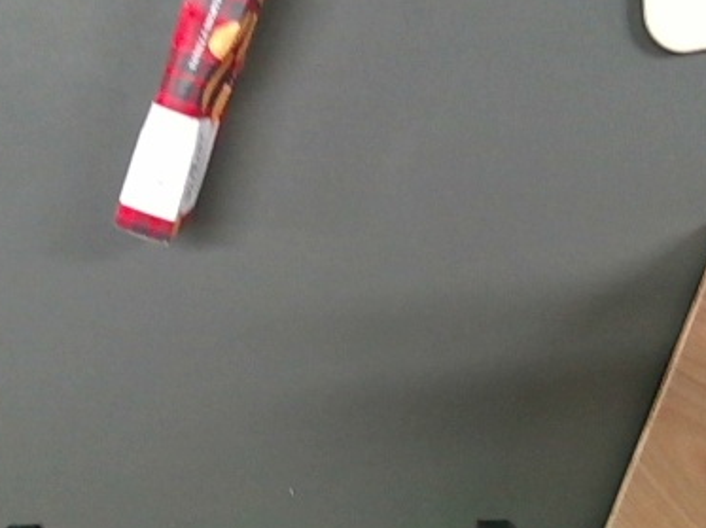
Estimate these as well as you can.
1. How far off is the spot at pixel x=216, y=371 from whoever took this picture?
Somewhere near 64.8 centimetres.
2. Can you measure the spot at pixel x=515, y=224 to the spot at pixel x=578, y=265?
Estimated: 6.9 centimetres.
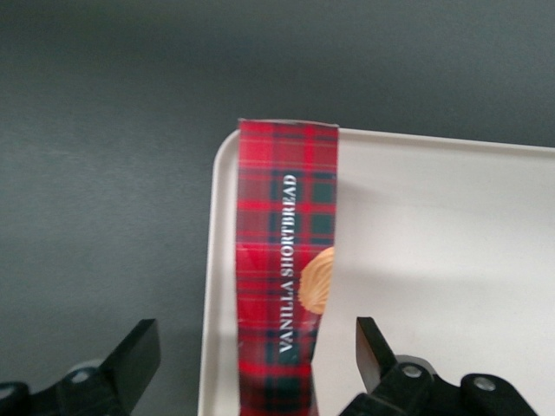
3. How far off is the spot at pixel x=4, y=200 from whoever took this picture?
Somewhere near 21.6 centimetres.
4. Can you measure the spot at pixel x=4, y=200 to the spot at pixel x=68, y=247?
Estimated: 5.0 centimetres.
